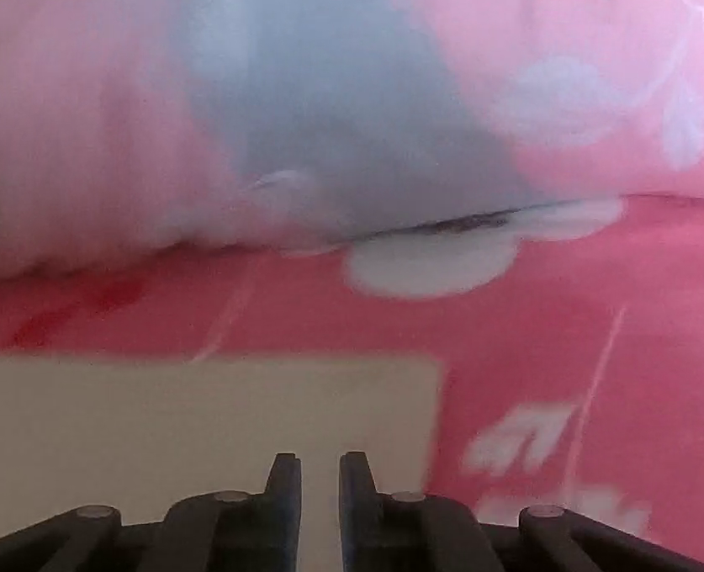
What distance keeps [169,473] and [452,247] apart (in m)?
0.213

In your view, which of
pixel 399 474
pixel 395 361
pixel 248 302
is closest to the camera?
pixel 399 474

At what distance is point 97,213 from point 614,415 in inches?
12.94

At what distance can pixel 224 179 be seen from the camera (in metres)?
0.363

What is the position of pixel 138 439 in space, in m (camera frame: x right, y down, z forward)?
(-0.099, 0.071, 0.276)

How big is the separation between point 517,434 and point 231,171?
21.8 cm

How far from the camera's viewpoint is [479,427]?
0.254 m

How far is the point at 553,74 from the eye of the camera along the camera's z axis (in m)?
0.296

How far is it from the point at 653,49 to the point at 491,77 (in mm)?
88

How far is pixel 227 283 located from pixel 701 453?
11.59 inches

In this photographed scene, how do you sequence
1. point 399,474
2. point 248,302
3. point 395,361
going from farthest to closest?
point 248,302
point 395,361
point 399,474

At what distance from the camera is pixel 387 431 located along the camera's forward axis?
9.86 inches

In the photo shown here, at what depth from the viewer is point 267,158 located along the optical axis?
1.147ft

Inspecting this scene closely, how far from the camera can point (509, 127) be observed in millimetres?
312

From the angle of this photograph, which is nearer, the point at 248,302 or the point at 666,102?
the point at 666,102

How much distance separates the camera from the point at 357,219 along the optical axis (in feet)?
1.233

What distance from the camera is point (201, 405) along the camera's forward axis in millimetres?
286

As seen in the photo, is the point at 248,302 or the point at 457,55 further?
the point at 248,302

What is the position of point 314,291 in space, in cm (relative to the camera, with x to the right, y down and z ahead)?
(-2.2, 0.3, 37.2)

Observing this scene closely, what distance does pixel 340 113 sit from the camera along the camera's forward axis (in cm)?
32.3

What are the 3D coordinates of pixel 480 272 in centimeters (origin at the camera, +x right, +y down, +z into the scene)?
(7.3, -0.8, 35.3)

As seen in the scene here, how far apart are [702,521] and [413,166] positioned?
227 mm
